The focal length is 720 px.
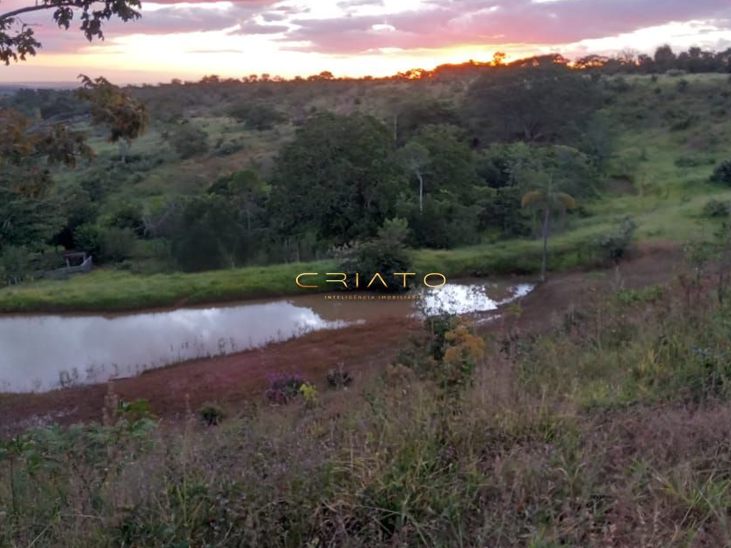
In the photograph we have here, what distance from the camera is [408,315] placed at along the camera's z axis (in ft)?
52.8

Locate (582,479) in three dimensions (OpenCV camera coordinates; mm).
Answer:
(755, 712, 2471)

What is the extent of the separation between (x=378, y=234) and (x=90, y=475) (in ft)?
60.5

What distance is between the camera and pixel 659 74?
49606 mm

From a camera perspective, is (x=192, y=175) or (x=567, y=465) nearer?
(x=567, y=465)

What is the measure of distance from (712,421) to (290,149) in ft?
67.4

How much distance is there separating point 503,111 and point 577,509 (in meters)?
33.4

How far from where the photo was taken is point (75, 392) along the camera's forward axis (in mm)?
11565

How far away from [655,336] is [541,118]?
30.3 m

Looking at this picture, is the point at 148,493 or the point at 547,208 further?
the point at 547,208

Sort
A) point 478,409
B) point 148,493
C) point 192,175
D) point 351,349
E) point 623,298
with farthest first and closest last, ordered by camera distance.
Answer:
point 192,175, point 351,349, point 623,298, point 478,409, point 148,493

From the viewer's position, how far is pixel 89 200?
2600cm

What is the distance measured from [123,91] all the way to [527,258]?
16.1 m

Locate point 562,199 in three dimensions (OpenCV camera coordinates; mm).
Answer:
(5618, -2112, 20380)

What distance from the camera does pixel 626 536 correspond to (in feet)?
7.15

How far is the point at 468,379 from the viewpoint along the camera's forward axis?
3.56 metres

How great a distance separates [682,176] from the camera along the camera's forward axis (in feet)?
88.6

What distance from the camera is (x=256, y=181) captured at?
933 inches

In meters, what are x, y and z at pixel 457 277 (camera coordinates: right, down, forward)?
(2.57, 0.11, 20.01)

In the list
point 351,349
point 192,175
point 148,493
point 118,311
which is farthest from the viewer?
point 192,175

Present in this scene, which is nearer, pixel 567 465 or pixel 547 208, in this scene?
pixel 567 465

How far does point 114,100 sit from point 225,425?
2.74 metres

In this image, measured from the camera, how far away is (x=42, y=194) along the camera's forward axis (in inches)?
245
